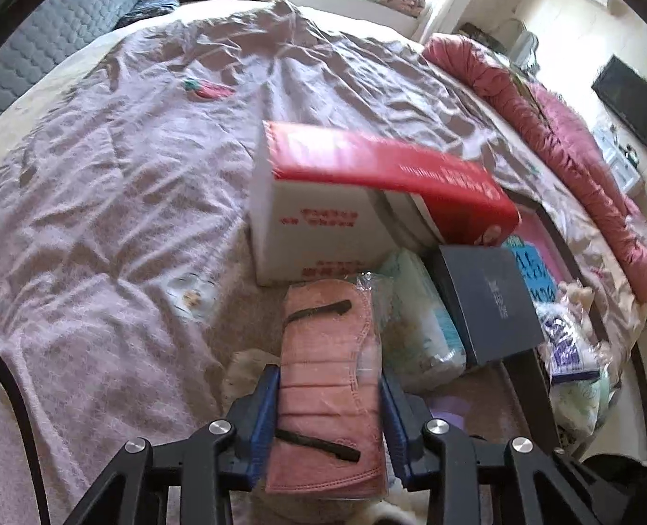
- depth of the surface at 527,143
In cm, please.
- 73.5 cm
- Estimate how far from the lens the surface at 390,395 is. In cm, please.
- 9.0 cm
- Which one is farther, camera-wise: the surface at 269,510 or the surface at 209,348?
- the surface at 209,348
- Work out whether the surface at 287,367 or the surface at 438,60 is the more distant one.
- the surface at 438,60
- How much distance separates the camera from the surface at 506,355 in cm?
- 13.4 cm
